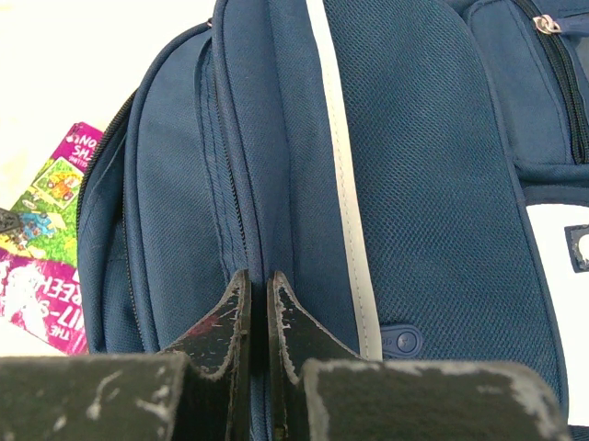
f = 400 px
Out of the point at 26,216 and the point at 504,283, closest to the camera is the point at 504,283.
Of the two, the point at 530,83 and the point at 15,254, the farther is the point at 15,254.
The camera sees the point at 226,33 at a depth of 17.6 cm.
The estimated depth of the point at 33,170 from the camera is 44.5 cm.
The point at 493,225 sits 23.6 cm from the camera.
